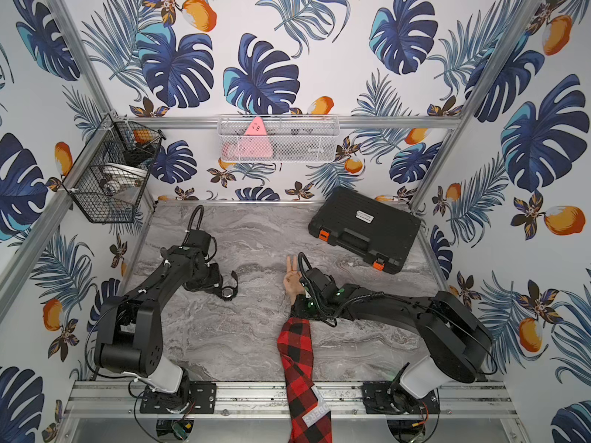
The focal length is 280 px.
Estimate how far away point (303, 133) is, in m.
1.04
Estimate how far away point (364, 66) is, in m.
0.83
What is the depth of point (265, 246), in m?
1.09
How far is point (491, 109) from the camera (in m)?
0.85
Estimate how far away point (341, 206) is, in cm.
113.9
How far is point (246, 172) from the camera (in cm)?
116.7
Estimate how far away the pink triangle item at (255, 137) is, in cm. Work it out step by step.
Edges: (255, 117), (255, 157)
True size ~ 13.1 cm
Apparent size = 157 - 117 = 40 px
Distance from the camera = focal length * true size / apparent size = 280 * 13.1 / 40 = 91.7 cm
